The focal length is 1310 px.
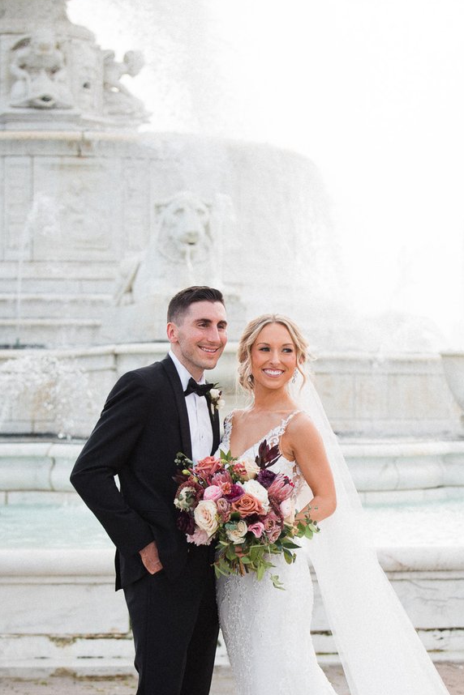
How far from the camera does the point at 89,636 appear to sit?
280 inches

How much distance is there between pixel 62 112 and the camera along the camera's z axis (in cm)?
2503

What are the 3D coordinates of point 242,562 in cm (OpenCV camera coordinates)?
(3, 65, 392)

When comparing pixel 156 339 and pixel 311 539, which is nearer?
pixel 311 539

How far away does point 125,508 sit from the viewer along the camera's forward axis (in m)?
3.96

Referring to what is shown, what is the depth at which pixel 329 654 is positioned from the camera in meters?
7.23

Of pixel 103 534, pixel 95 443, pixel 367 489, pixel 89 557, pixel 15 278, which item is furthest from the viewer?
pixel 15 278

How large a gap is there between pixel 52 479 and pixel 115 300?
4.41 metres

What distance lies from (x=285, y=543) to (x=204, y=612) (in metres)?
0.41

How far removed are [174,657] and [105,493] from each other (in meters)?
0.54

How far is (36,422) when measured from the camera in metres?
16.6

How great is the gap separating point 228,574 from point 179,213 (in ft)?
40.0

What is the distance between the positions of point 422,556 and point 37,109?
19.1m

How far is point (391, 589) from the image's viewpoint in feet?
13.9

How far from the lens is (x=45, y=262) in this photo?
23.3 meters

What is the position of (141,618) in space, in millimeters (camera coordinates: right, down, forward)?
(-277, 832, 4003)

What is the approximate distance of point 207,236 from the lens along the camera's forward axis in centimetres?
1617

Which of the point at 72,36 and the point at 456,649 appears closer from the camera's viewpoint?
the point at 456,649

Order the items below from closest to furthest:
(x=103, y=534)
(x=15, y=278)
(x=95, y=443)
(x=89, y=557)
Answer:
(x=95, y=443) < (x=89, y=557) < (x=103, y=534) < (x=15, y=278)

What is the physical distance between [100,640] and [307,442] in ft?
11.1

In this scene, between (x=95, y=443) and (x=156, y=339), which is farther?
(x=156, y=339)

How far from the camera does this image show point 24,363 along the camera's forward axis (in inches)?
656

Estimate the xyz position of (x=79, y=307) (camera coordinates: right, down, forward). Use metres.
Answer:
(-2.55, -0.67, 22.18)
